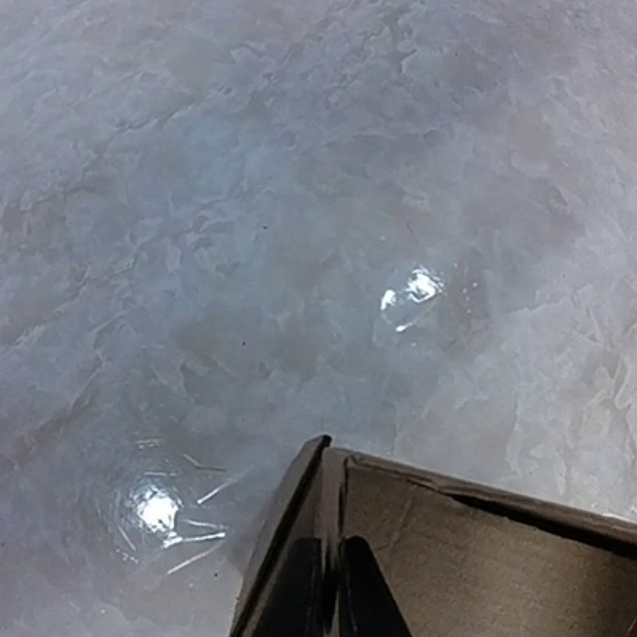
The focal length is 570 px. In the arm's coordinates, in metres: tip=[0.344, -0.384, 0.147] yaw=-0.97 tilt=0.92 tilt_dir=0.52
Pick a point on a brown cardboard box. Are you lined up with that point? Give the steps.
Brown cardboard box: at (495, 573)
Spot straight below the gripper: (290, 549)
Error right in the image ≈ 0.089 m
Error up in the image ≈ -0.017 m
Image right, in the arm's axes = (cos(yaw), sin(yaw)) = (cos(-0.97), sin(-0.97)) = (0.565, -0.825)
Image up, in the arm's axes = (-sin(yaw), cos(yaw)) = (0.825, 0.565)
Move = error right × image right + error up × image up = 0.089 × (0.565, -0.825) + (-0.017) × (0.825, 0.565) = (0.036, -0.083) m
Target = tip + move = (0.344, -0.384) + (0.036, -0.083) = (0.380, -0.467) m
Length of the move = √(0.036² + (-0.083)²) = 0.090 m
Lined up (within 0.02 m)? 0.090 ≥ 0.02, so no
